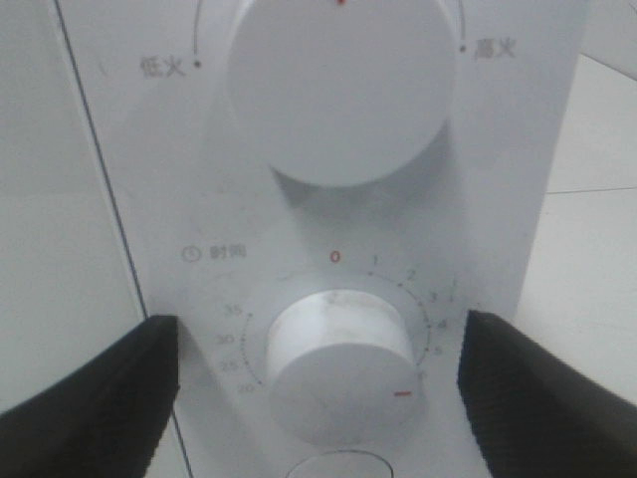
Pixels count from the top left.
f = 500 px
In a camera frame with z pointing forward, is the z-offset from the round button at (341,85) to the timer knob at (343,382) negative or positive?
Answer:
positive
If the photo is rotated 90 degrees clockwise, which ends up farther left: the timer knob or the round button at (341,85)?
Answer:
the timer knob
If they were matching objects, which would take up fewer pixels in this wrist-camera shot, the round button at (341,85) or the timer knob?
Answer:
the timer knob
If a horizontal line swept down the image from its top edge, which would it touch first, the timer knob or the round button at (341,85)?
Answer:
the round button
